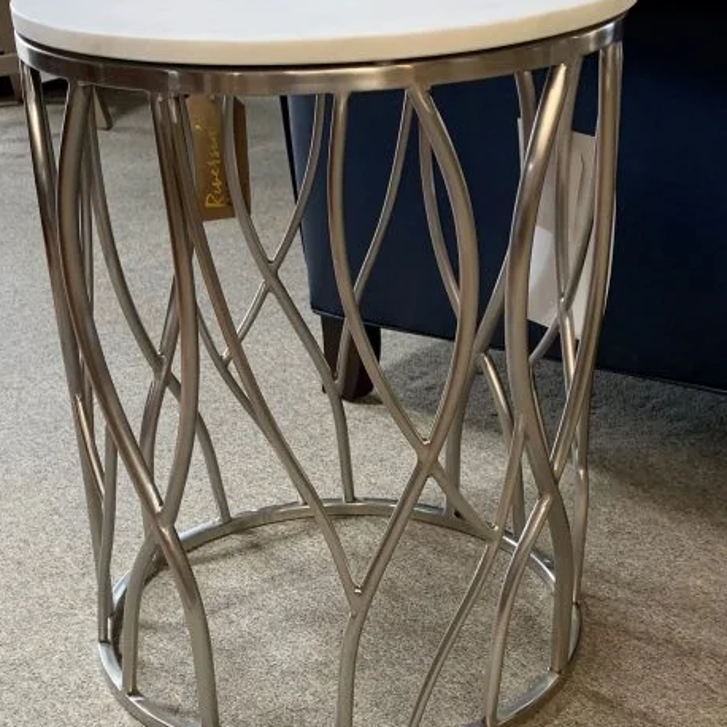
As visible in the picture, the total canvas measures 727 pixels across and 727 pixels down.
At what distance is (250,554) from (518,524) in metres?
0.27

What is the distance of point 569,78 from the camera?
0.91 meters

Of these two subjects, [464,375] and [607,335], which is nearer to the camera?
[464,375]

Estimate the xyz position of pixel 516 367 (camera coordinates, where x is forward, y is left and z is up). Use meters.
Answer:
(0.97, -0.11, 0.00)

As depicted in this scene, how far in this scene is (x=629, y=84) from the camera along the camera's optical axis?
1.24m

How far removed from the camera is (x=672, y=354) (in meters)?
1.33

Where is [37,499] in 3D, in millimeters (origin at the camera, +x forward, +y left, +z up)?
(1497, 357, -149)

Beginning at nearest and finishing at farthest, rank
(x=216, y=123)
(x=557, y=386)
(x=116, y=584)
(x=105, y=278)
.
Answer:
(x=216, y=123), (x=116, y=584), (x=557, y=386), (x=105, y=278)

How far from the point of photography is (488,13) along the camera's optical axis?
33.8 inches

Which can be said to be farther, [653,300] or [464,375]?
[653,300]

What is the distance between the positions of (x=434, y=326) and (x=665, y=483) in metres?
0.30

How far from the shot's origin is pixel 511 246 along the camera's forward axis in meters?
0.93

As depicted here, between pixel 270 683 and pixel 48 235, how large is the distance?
437mm

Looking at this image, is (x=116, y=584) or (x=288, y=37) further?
(x=116, y=584)

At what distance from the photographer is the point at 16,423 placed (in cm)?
167

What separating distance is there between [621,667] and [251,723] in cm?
33

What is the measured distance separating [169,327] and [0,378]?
28.7 inches

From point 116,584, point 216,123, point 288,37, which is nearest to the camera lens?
point 288,37

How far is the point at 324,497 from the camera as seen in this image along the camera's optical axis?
4.85ft

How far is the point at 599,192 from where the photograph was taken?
1.01 meters

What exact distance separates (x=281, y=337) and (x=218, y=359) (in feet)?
2.15

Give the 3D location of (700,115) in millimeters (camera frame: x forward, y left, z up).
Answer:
(1210, -302, 222)

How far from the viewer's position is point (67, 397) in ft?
5.69
